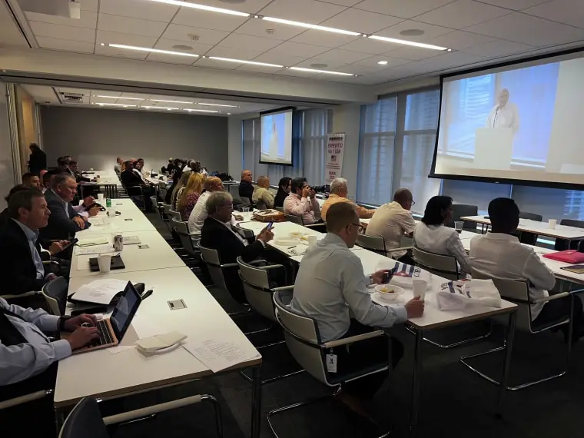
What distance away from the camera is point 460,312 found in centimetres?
225

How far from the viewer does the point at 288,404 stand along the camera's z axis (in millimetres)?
2590

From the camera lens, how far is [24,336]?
65.1 inches

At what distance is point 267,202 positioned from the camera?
6.60 meters

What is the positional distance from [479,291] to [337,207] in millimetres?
1040

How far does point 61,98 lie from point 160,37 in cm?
912

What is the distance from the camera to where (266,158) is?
1430 cm

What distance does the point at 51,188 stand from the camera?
4441mm

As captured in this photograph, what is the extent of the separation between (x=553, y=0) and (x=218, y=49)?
4.19 m

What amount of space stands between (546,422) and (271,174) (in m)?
13.0

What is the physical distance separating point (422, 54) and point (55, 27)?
496cm

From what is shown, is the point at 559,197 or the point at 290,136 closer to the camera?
the point at 559,197

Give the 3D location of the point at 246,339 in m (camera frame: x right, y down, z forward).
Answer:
(-0.22, 0.57, 1.87)

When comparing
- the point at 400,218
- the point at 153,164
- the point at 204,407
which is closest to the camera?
the point at 204,407

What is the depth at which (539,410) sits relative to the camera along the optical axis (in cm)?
255

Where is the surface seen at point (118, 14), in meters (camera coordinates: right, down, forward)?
(-1.95, -2.29, 4.44)

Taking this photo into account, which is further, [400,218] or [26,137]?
[26,137]

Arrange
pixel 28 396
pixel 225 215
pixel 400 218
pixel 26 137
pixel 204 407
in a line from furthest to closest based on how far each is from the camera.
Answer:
pixel 26 137
pixel 400 218
pixel 225 215
pixel 204 407
pixel 28 396

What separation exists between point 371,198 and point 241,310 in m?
6.48

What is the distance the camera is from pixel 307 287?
2137mm

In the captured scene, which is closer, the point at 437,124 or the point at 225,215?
the point at 225,215

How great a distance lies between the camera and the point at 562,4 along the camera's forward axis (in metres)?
3.85

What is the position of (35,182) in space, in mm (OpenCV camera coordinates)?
(-3477, -495, 5359)
